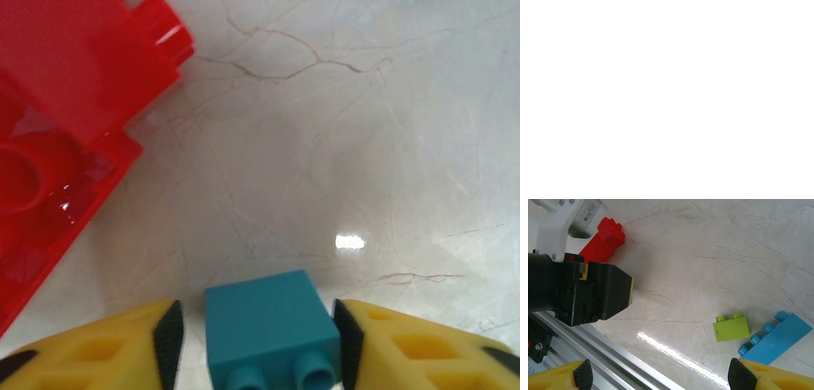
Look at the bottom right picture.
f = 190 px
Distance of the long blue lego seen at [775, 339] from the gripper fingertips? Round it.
13 cm.
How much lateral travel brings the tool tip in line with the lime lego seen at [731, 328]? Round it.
Right 7 cm.
